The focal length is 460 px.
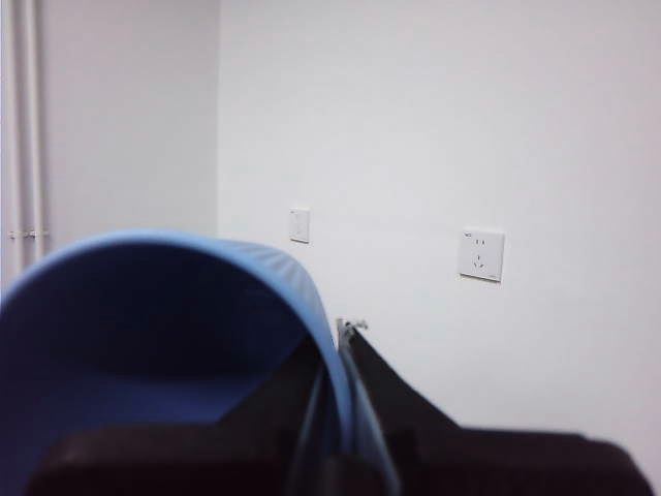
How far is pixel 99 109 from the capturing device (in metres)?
1.060

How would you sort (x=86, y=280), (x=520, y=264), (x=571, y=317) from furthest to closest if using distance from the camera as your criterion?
(x=520, y=264), (x=571, y=317), (x=86, y=280)

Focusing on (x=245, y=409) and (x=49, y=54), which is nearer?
(x=245, y=409)

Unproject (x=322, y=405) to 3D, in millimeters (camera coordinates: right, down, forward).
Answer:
(-4, 36, 105)

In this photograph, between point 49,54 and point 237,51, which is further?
point 237,51

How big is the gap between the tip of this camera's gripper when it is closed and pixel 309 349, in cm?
2.4

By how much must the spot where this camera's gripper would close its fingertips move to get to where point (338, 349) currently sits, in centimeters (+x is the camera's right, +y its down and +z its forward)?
(0.0, 0.0, -1.9)

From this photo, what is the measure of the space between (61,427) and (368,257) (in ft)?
3.041

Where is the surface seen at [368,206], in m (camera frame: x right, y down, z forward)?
(0.065, -0.089, 1.025)

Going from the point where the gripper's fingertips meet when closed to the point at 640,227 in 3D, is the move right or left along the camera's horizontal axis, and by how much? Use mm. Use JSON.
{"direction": "right", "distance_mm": 444}

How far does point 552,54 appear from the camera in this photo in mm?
757

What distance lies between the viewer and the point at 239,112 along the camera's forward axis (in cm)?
122.4

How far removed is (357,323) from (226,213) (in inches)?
20.12

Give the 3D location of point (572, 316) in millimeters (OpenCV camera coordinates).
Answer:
(379, 114, 759)

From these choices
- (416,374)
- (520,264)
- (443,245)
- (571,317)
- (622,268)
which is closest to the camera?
(622,268)

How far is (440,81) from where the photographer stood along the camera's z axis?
2.930 feet

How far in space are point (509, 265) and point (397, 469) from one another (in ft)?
2.692

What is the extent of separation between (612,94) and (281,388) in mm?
789

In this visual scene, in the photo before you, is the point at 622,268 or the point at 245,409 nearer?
the point at 245,409

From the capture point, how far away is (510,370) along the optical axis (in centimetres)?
84.7

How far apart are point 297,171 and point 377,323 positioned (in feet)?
1.355

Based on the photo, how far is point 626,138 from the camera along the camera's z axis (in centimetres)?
69.7

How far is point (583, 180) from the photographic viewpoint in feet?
2.422

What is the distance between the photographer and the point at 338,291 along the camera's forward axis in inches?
43.73

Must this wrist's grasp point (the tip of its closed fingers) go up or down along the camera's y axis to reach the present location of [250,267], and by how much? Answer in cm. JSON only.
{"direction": "up", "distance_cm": 2.2}

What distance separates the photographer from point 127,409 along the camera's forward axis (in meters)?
0.147

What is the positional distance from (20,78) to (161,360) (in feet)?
3.599
